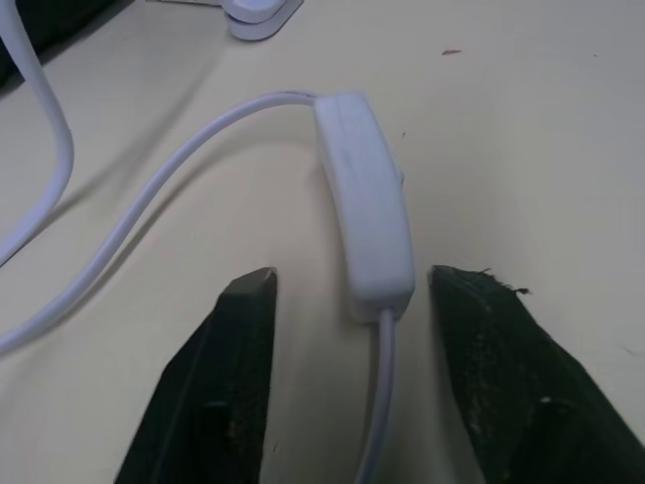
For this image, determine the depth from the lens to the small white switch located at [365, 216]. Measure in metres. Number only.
0.09
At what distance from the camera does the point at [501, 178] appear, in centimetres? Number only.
12
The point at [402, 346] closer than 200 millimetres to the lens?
yes
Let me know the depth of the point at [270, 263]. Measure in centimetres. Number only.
12
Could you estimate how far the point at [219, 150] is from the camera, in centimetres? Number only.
14
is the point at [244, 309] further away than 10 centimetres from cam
no
